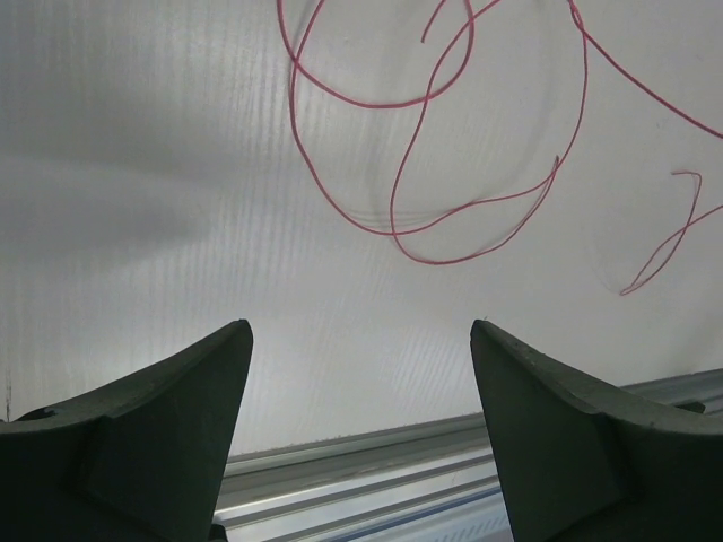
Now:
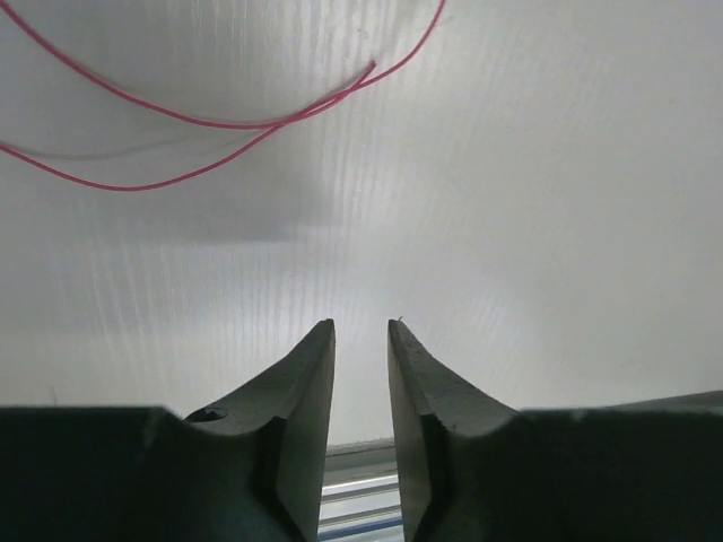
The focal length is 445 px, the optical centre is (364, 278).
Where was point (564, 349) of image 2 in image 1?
hidden
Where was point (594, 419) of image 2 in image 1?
on the gripper
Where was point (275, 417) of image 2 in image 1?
on the gripper
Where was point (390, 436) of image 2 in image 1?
[349, 434]
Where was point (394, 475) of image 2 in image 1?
[352, 480]
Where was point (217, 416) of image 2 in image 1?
on the gripper
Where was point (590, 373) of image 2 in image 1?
hidden
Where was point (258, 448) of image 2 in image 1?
on the gripper
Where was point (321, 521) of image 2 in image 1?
[277, 537]
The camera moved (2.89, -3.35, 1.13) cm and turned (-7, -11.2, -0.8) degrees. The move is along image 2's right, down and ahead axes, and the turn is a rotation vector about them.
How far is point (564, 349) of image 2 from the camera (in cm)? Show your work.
Match in image 1: hidden, so can't triangulate
Estimated depth ≈ 27.8 cm
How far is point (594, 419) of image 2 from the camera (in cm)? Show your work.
Match in image 1: it moves with the camera, so can't triangulate
Estimated depth ≈ 3.2 cm
